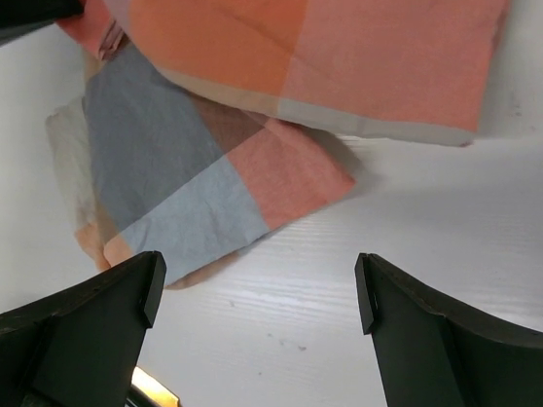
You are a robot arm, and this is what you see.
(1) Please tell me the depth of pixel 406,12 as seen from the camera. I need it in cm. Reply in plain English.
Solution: In camera coordinates, pixel 406,12 has a depth of 19.4 cm.
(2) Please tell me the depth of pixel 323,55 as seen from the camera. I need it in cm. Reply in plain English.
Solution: In camera coordinates, pixel 323,55 has a depth of 20.5 cm.
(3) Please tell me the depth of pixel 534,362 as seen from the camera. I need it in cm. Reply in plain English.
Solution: In camera coordinates, pixel 534,362 has a depth of 5.0 cm.
